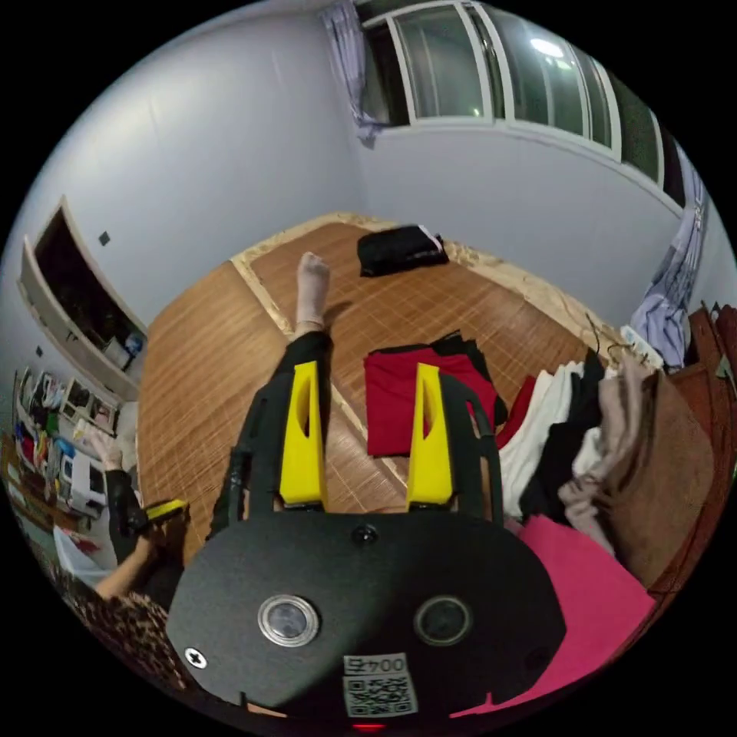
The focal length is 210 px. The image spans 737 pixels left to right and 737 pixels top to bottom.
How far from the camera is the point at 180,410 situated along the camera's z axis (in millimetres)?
669

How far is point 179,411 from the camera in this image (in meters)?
0.67
